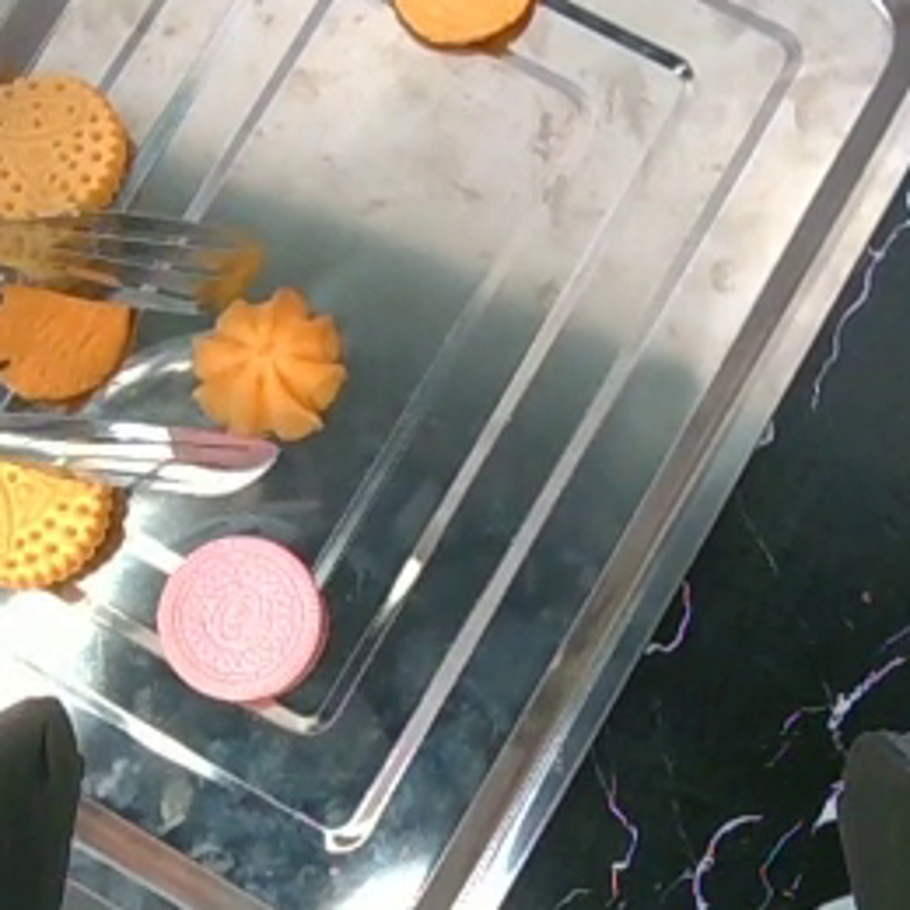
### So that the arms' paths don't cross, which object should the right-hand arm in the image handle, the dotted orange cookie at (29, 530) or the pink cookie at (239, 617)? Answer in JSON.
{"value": "the pink cookie"}

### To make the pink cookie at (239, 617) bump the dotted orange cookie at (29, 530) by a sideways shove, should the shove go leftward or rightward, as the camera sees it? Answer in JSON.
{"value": "leftward"}

